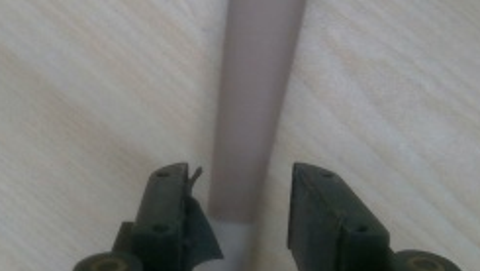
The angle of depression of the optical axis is 88°.
